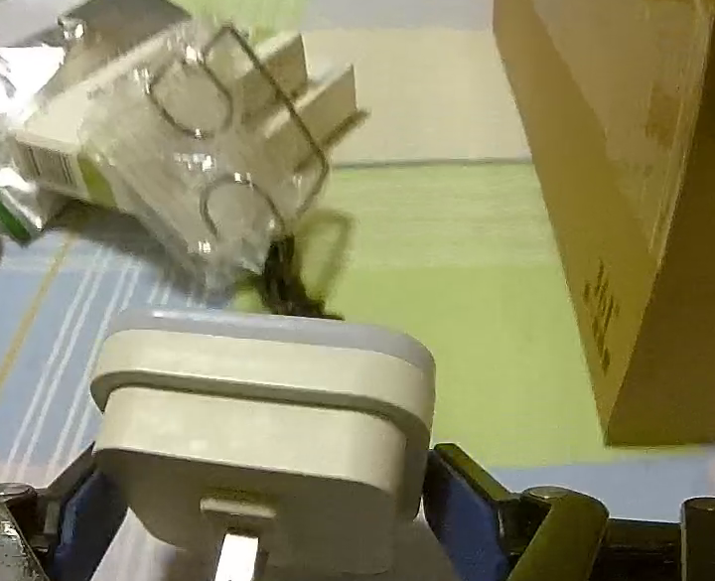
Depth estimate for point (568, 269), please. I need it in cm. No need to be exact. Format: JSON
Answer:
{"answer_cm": 27}
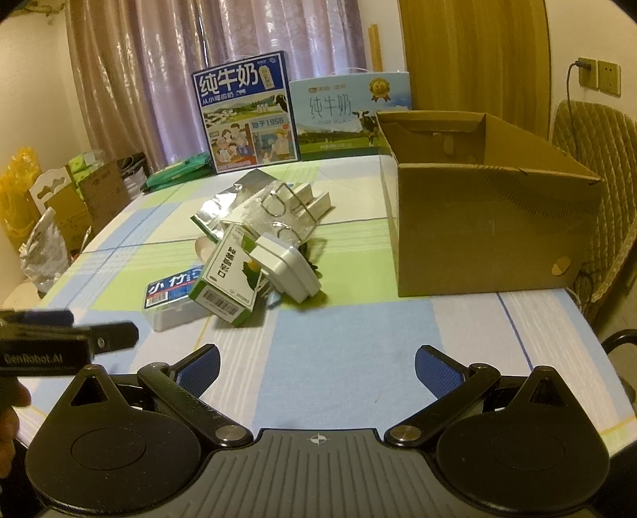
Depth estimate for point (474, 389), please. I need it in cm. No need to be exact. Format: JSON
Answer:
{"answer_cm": 7}
